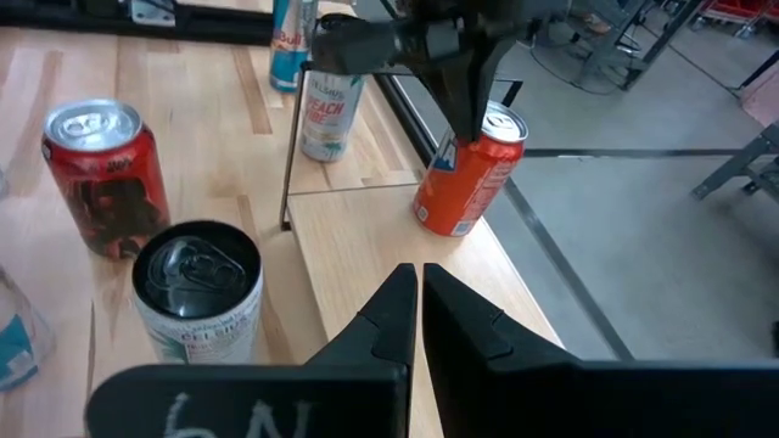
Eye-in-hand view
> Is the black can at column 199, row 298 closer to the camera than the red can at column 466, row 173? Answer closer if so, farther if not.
Closer
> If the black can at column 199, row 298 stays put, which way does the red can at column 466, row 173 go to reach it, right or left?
Left
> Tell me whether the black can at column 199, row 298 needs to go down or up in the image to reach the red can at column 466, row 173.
Up
